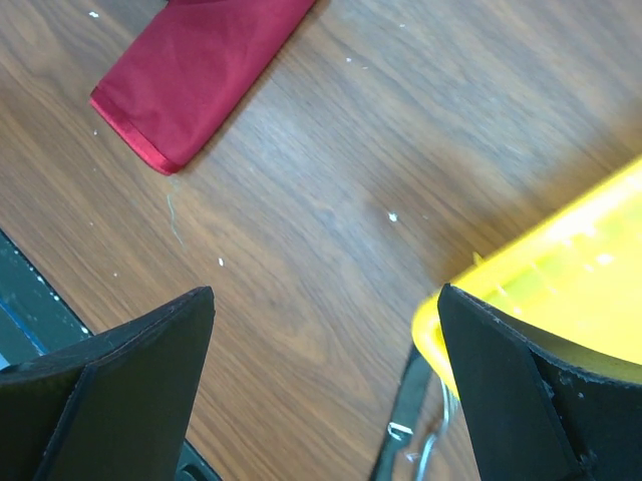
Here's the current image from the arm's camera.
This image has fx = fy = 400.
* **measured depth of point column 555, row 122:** 22.5 cm
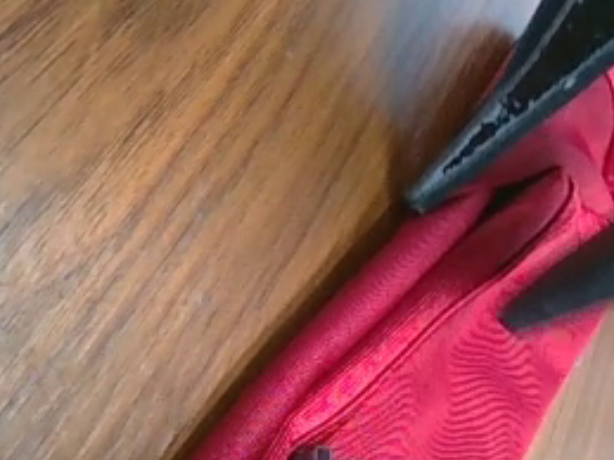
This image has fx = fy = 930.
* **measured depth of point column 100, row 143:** 11.1 cm
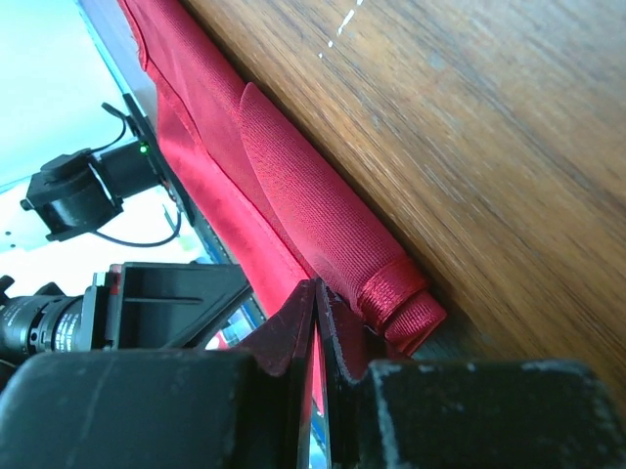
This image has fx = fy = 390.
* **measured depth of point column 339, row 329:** 9.3 cm
